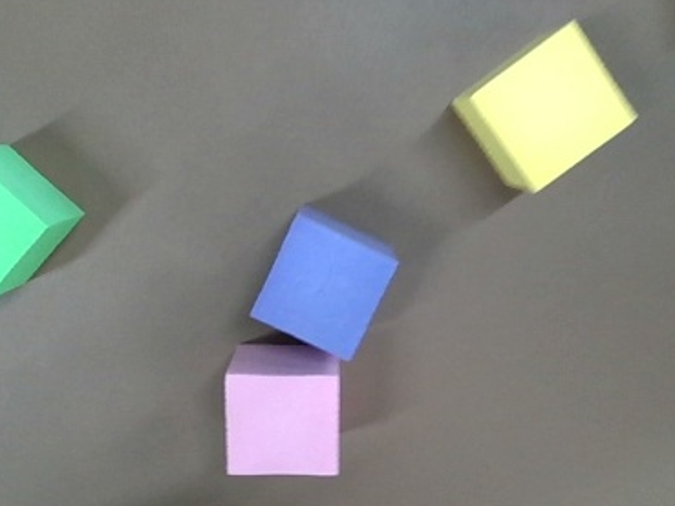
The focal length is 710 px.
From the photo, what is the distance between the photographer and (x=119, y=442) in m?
0.447

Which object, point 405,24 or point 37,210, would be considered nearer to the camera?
point 37,210

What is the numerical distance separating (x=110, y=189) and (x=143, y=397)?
0.131 m

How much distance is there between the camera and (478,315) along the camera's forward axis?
0.436 m

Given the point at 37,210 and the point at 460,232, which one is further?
the point at 460,232

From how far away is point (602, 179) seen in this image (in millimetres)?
422

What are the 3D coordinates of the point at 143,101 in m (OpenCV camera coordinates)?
(-0.113, -0.088, 0.414)

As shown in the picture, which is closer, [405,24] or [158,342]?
[405,24]

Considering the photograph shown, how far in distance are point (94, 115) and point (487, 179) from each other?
23.5 cm

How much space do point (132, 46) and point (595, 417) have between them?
0.362m

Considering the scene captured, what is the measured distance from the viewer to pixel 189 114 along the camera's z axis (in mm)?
416

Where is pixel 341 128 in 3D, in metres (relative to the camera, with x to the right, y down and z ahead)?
(0.002, -0.073, 0.417)

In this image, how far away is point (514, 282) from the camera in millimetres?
433

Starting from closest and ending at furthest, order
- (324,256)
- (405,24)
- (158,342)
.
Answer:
(324,256), (405,24), (158,342)

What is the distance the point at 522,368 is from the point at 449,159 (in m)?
0.138

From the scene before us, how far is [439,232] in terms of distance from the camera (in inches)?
16.85

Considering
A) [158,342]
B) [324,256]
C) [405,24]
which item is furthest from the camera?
[158,342]

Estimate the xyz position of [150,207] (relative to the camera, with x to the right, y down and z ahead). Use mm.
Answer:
(-112, -27, 424)

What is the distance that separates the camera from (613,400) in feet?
1.460

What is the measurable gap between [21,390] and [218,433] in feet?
0.420

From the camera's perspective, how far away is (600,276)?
43.2cm

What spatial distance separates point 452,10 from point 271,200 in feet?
0.493

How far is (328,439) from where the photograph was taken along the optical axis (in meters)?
0.379
